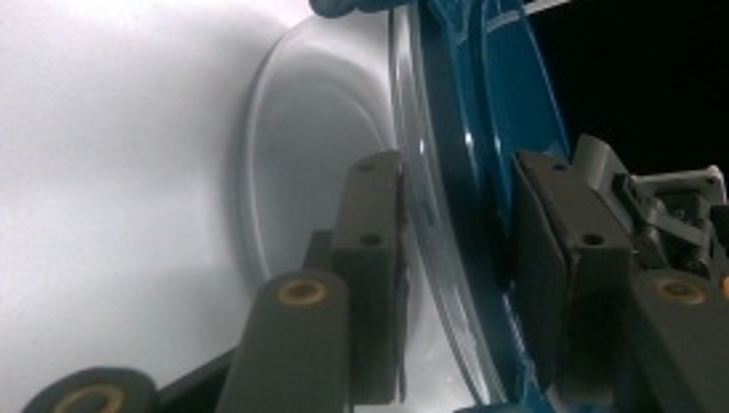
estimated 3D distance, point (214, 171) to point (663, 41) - 50.3 in.
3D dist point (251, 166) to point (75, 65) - 1.9 in.
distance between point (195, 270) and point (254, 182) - 1.1 in.
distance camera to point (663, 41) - 46.2 in.
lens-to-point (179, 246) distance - 5.2 in.
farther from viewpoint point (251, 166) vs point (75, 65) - Point (251, 166).
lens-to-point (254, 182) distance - 5.9 in.
